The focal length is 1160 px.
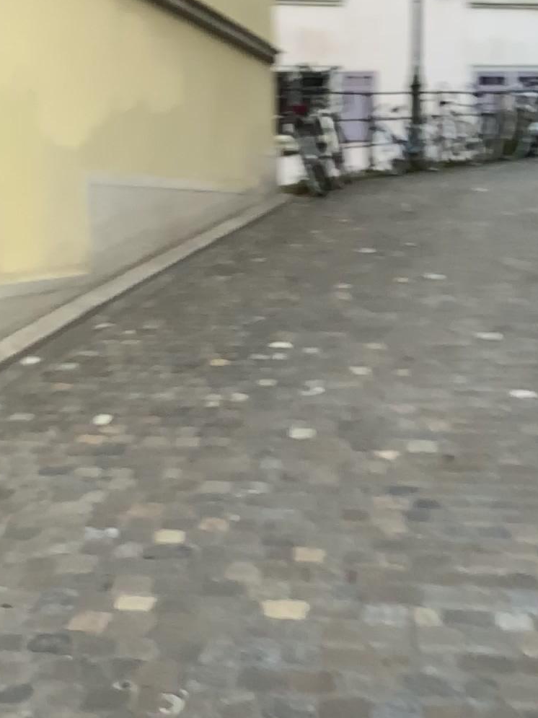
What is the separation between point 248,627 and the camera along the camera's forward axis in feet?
8.51

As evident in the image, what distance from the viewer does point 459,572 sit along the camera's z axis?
2855 millimetres

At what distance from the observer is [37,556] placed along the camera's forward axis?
117 inches

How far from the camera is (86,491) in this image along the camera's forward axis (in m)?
3.43

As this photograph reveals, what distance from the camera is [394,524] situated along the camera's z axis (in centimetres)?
316

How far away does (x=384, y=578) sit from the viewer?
2.83 m

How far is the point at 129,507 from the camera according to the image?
3.30 meters
